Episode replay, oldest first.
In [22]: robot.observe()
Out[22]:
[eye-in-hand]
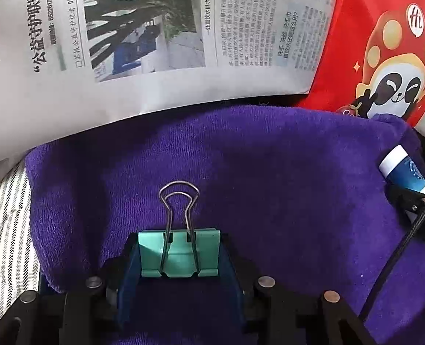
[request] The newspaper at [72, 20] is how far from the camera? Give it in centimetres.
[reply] 7.1
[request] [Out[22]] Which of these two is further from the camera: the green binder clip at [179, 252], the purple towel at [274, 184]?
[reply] purple towel
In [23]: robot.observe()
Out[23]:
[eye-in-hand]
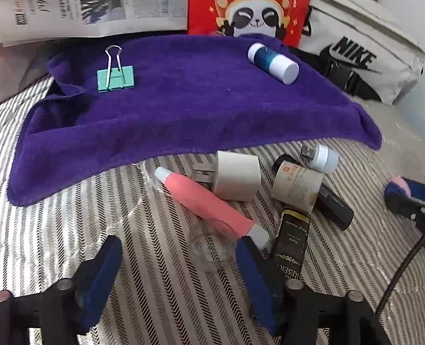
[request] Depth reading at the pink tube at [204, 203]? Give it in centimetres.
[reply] 13.9
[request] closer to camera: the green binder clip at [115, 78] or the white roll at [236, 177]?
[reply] white roll
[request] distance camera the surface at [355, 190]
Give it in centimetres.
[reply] 18.5
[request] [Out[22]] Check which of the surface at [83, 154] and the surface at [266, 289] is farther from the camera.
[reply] surface at [83, 154]
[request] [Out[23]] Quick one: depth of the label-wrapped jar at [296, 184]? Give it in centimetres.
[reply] 14.1
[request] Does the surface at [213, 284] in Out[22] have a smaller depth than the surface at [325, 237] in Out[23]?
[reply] Yes
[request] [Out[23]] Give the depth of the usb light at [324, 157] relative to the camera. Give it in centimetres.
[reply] 17.7
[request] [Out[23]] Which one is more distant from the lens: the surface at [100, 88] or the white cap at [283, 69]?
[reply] white cap at [283, 69]
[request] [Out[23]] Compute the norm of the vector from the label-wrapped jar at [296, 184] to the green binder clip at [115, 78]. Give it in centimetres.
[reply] 21.2
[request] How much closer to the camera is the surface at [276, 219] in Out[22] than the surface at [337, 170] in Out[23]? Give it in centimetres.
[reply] 5.8
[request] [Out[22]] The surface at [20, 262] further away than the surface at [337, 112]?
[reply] No
